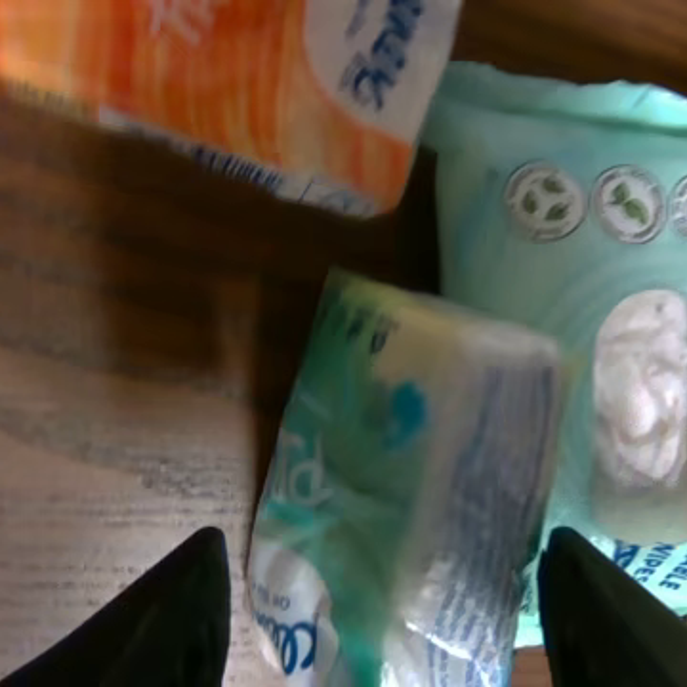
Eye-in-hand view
With zero at the image's left edge, would a horizontal ruler reading at the small orange packet @ [283, 86] exceed one at the pale green soft plastic pouch @ [617, 187]?
A. no
B. yes

A

To move the view from the small orange packet @ [283, 86] over to the pale green soft plastic pouch @ [617, 187], should the frame pan left or right?
A. right
B. left

A

